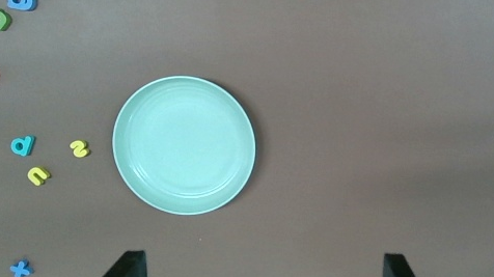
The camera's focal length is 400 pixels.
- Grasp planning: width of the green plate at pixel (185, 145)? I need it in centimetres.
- 20.0 cm
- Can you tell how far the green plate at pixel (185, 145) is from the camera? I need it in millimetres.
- 579 mm
